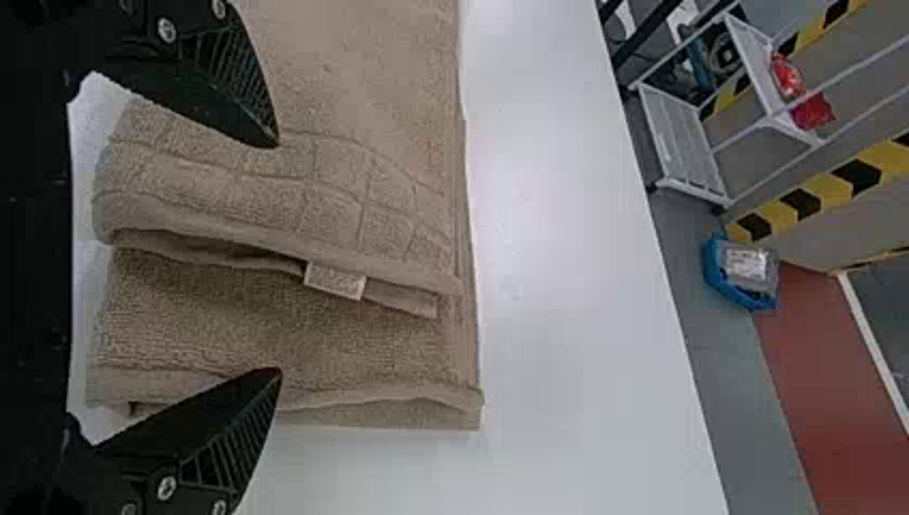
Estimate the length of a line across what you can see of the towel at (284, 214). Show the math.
Actual span ≈ 17.4 cm
Edges: (95, 214), (466, 214)
Span in the image = 466 - 95 = 371 px
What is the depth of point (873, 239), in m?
1.976
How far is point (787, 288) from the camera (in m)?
2.055
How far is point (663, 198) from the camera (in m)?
1.892
